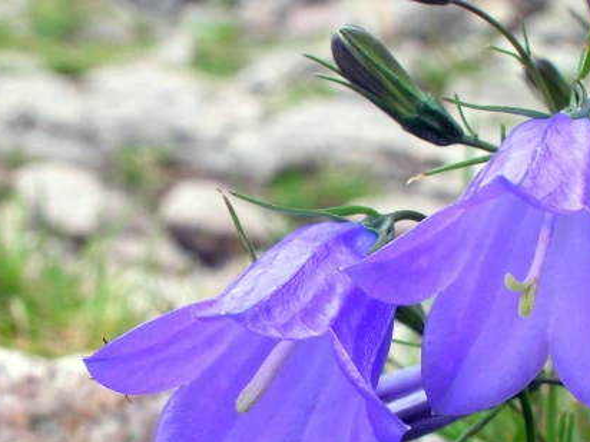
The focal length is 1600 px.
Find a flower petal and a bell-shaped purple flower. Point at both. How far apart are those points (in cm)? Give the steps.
Flower petal: pixel (486, 321), depth ≈ 11.9 cm
Bell-shaped purple flower: pixel (539, 276), depth ≈ 11.9 cm
Difference in the image plane ≈ 0.5 cm
Depth difference = 11.9 - 11.9 = 0.0 cm
Total distance = sqrt(difference in the image plane^2 + depth difference^2) = sqrt(0.5^2 + 0.0^2) = 0.5 cm
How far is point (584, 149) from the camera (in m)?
0.118
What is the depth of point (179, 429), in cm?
11.9
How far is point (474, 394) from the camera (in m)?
0.117
